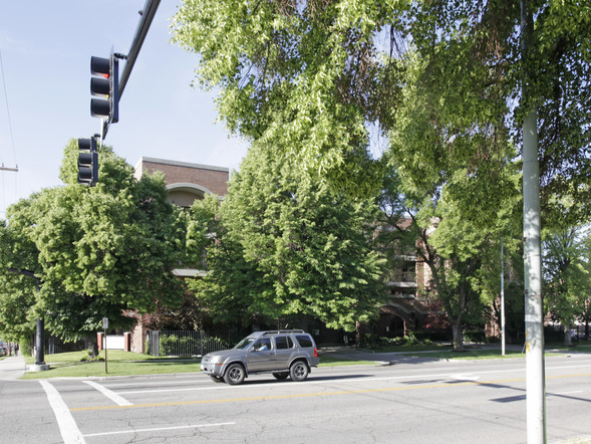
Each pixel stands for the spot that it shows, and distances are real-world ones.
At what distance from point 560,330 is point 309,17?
173 feet

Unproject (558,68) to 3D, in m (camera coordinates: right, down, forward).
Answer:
(4.06, -2.36, 7.53)

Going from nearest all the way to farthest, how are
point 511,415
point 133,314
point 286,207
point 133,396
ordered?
1. point 511,415
2. point 133,396
3. point 286,207
4. point 133,314

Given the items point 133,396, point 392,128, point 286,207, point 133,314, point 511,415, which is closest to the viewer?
point 392,128

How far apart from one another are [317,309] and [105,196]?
1210 cm

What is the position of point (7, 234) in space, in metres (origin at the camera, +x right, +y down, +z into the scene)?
(-14.52, 0.63, 25.10)

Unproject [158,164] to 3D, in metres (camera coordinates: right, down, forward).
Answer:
(-10.42, -4.38, 37.56)

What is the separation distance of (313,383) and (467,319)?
25.3 m

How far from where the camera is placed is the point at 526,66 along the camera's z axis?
7091 mm

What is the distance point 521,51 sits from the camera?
7.32 meters

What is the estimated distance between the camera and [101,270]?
24074 millimetres

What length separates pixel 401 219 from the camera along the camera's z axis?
3662 cm

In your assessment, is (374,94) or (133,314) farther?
(133,314)

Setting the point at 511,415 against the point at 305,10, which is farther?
the point at 511,415

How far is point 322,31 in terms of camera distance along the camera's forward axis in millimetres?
7513

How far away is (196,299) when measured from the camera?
3309cm

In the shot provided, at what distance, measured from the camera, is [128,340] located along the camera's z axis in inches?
1406

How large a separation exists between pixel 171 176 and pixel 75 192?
12.8 metres

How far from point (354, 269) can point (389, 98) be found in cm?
1946

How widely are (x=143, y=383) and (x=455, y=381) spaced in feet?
36.5

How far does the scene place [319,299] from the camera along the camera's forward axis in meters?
26.6

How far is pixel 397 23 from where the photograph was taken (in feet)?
26.1

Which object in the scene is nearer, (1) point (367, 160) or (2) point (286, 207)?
(1) point (367, 160)
